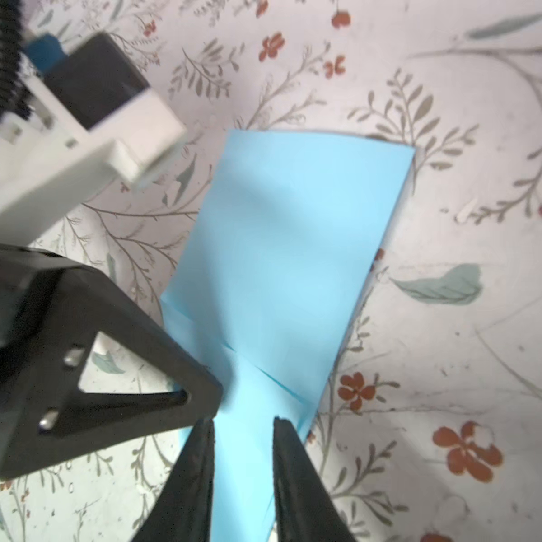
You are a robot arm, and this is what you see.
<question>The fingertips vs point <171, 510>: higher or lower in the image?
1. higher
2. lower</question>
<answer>1</answer>
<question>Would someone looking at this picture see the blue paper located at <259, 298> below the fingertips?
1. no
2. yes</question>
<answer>1</answer>
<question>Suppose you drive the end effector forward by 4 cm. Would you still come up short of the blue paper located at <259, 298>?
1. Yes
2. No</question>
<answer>1</answer>
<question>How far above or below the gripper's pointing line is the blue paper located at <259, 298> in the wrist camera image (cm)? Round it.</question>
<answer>1 cm up</answer>
